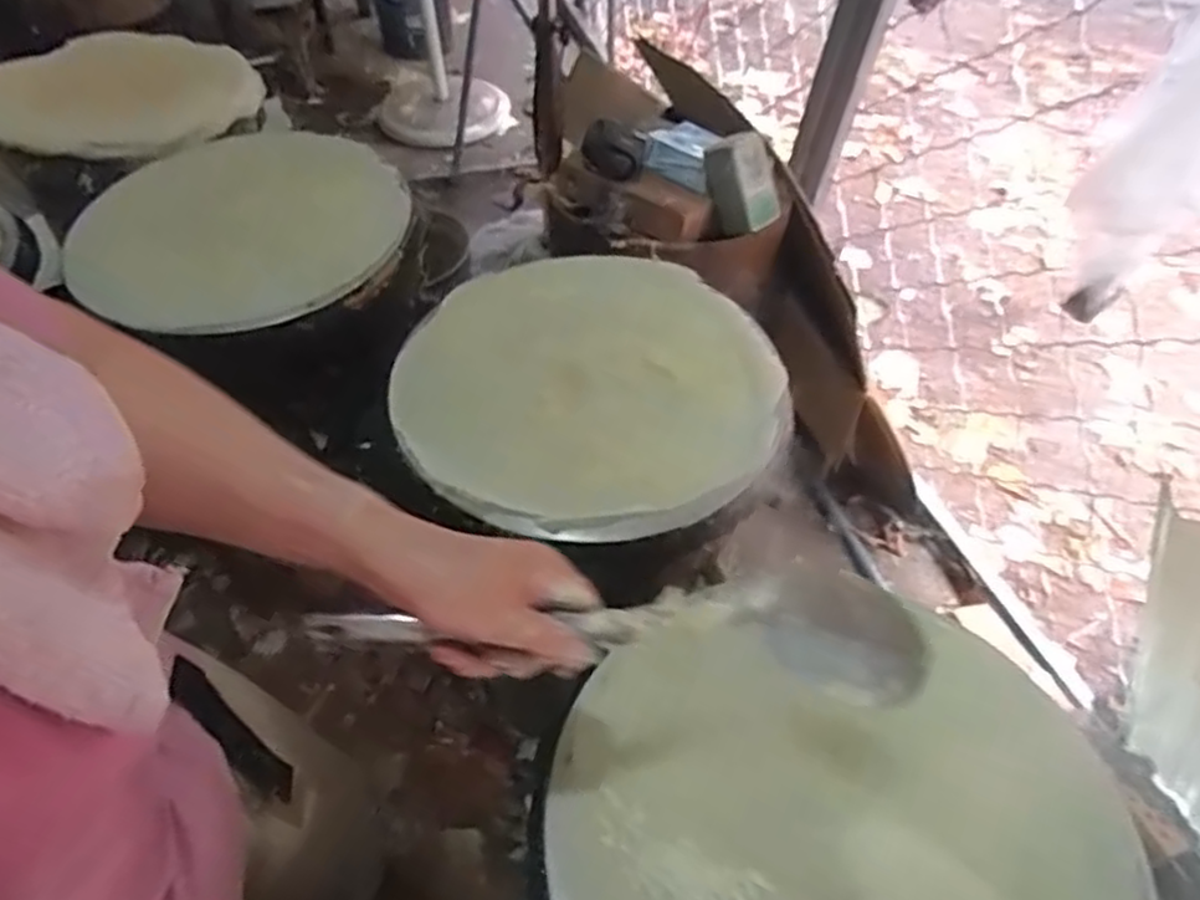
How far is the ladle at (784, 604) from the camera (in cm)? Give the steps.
Opposite edges: (306, 616), (924, 683)
Real size ≈ 35.1 cm
Size in the image = sqrt((924 - 306)^2 + (683 - 616)^2) = 622 px
Focal length ≈ 820 px
Depth = focal length * real size / size in the image = 820 * 35.1 / 622 = 46.3 cm
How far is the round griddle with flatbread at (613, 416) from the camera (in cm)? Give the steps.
Opposite edges: (387, 403), (791, 403)
Real size ≈ 39.6 cm
Size in the image = 791 - 387 = 404 px
Depth = focal length * real size / size in the image = 820 * 39.6 / 404 = 80.4 cm
